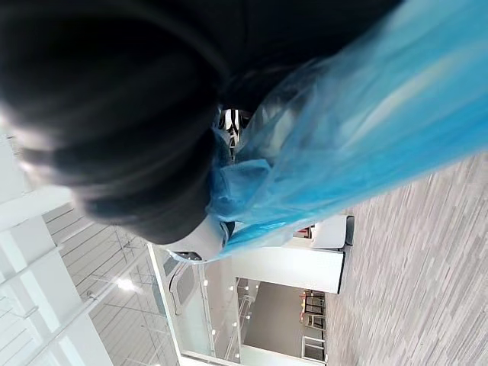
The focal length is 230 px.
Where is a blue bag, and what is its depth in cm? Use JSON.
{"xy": [367, 118], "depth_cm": 7.6}
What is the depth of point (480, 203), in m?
1.061
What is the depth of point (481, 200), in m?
1.058
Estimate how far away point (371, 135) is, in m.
0.077
